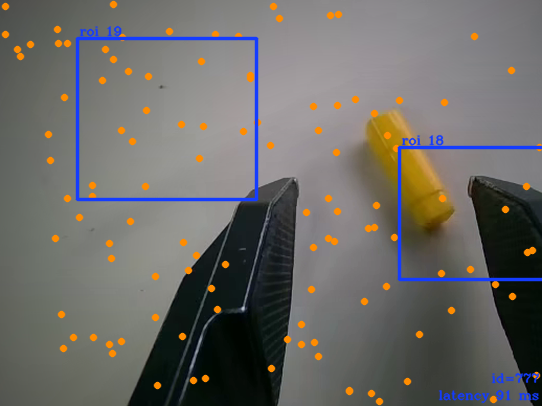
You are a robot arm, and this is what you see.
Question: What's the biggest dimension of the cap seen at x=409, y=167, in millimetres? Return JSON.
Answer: {"value_mm": 36}

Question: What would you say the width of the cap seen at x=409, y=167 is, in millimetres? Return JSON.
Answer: {"value_mm": 12}

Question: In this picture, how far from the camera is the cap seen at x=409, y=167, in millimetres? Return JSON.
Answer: {"value_mm": 113}

